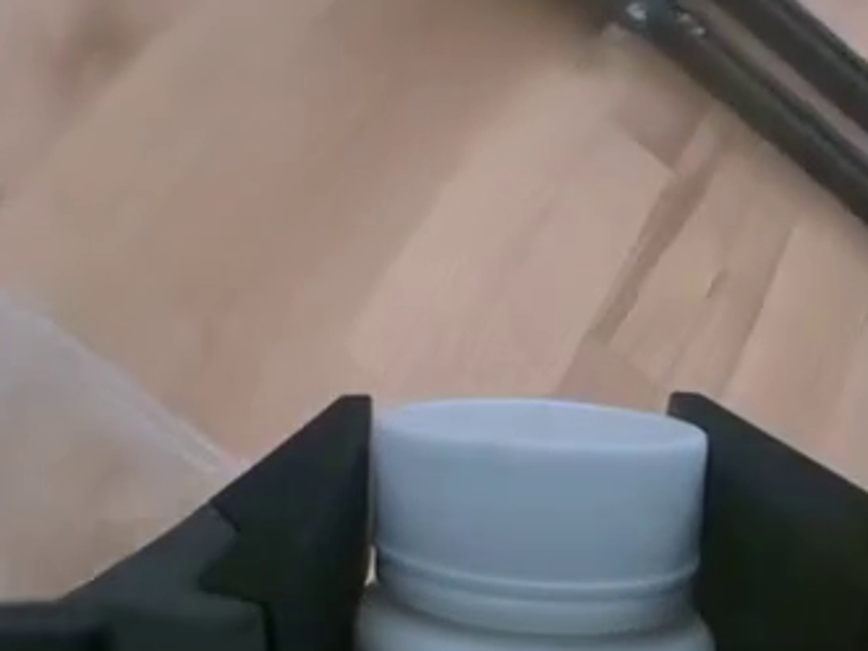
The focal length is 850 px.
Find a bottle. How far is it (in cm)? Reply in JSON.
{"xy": [537, 647], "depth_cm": 7.9}
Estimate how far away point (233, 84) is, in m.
0.381
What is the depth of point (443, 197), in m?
0.401
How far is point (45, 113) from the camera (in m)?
0.350
